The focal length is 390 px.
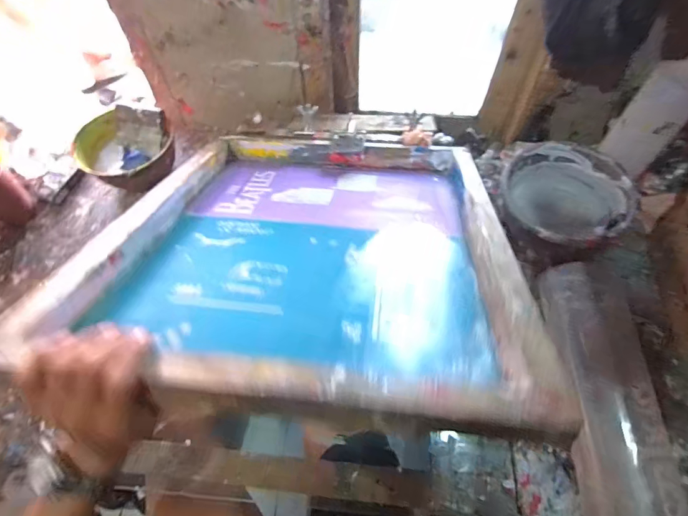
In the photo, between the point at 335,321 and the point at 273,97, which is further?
the point at 273,97

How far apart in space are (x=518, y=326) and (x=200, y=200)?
0.470 metres

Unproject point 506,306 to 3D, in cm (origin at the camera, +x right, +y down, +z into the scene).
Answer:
(14.8, 4.5, 36.0)

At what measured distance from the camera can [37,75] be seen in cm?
179.8

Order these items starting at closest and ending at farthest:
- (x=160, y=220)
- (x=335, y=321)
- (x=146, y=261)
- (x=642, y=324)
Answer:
(x=335, y=321), (x=146, y=261), (x=160, y=220), (x=642, y=324)

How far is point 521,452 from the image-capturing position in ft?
1.648

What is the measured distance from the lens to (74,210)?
28.64 inches

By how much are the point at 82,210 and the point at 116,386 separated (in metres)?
0.591

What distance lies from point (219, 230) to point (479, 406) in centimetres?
39.0

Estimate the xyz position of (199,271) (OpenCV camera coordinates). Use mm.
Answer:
(-167, 16, 451)

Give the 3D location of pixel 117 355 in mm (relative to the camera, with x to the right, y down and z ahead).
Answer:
(-162, 70, 278)

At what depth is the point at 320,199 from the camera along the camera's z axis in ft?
2.007

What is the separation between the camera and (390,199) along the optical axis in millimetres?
606

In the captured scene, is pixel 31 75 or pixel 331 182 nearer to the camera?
pixel 331 182

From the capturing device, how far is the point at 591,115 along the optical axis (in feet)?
2.716

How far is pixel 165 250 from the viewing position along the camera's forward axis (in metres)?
0.484

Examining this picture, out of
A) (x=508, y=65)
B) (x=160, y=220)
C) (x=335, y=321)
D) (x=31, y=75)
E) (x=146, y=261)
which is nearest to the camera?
(x=335, y=321)

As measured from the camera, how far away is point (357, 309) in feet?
1.314

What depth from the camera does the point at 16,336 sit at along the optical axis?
0.310 metres

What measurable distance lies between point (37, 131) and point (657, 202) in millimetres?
2306

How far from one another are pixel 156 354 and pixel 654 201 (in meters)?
0.809

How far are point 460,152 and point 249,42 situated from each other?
0.449 meters

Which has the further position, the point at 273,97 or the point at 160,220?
the point at 273,97
